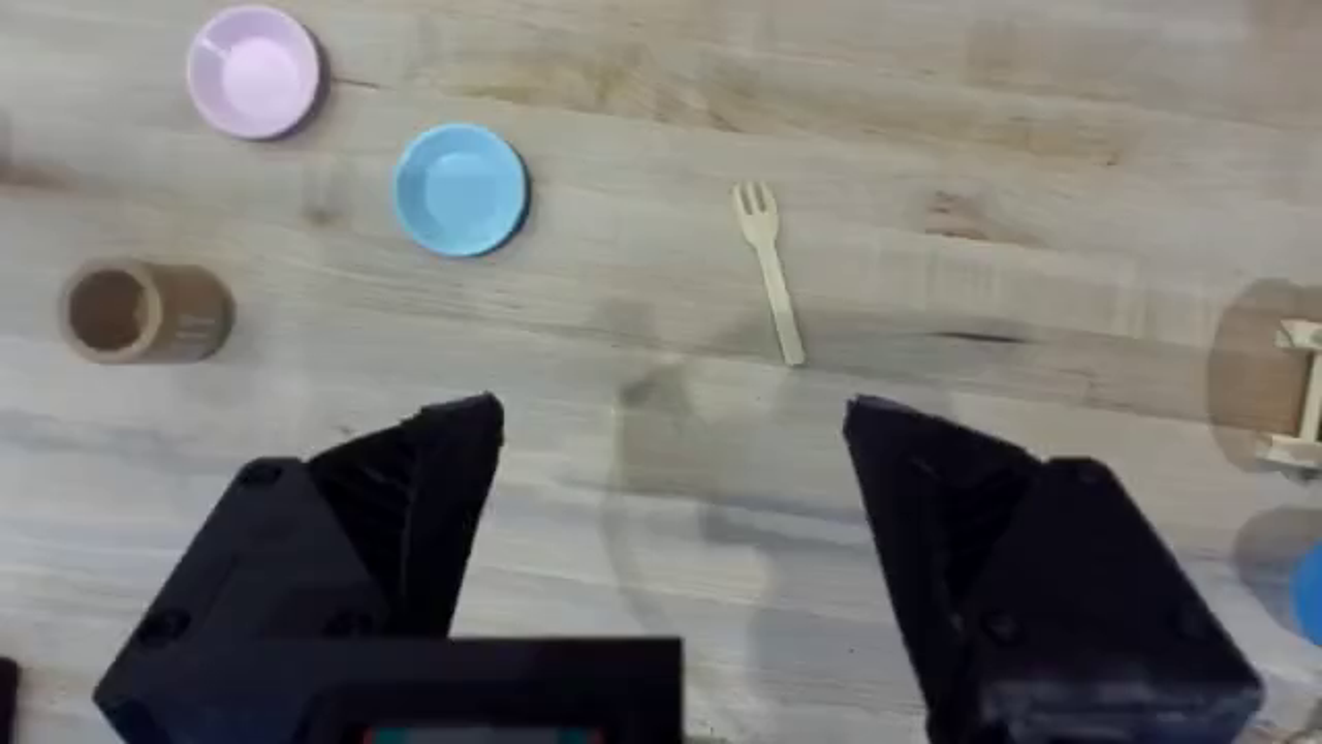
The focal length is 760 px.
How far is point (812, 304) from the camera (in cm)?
46.2
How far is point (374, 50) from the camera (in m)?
0.459
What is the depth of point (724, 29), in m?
0.460
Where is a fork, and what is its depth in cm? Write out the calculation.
Location: (769, 269)
Edge pixels: (748, 182), (800, 365)
Size in pixels = √((800 − 748)² + (365 − 182)²) = 190 px
Real size ≈ 11.5 cm
Depth = focal length × real size / size in pixels = 760 × 11.5 / 190 = 46.0 cm
